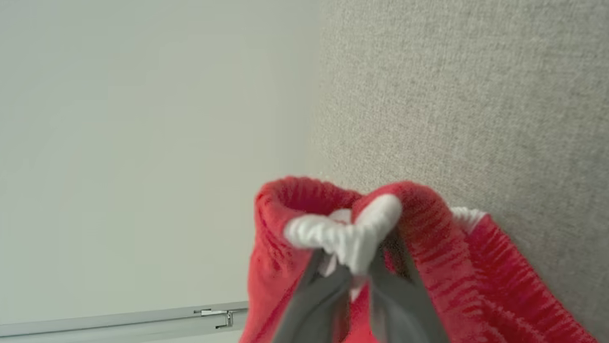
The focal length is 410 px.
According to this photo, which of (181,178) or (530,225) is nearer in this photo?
(530,225)

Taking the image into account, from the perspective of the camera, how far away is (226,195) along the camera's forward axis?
0.71 metres

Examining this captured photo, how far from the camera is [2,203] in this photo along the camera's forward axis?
625 mm

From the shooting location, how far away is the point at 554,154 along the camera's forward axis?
0.376ft

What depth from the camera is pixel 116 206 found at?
2.203ft

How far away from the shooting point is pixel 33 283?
681mm

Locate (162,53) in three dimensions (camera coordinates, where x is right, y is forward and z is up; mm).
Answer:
(-201, 610, 168)

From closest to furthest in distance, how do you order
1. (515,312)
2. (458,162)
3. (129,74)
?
(515,312), (458,162), (129,74)

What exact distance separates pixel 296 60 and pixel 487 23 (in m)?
0.54

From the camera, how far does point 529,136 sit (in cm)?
12.3

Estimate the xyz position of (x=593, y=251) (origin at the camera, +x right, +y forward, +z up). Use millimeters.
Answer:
(80, 104, -22)

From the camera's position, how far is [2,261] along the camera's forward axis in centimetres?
65.6

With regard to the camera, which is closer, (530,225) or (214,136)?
(530,225)

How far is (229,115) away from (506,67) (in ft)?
1.86

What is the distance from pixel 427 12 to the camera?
172 mm

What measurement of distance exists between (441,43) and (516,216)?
0.08 metres

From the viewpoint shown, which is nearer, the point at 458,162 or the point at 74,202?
the point at 458,162

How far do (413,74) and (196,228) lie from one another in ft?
1.98

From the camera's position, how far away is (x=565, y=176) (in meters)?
0.11

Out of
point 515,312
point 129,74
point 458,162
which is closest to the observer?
point 515,312

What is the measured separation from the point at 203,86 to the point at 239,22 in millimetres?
109

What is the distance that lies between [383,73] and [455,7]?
0.06 meters

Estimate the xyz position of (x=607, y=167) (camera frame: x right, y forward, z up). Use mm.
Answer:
(81, 100, 1)
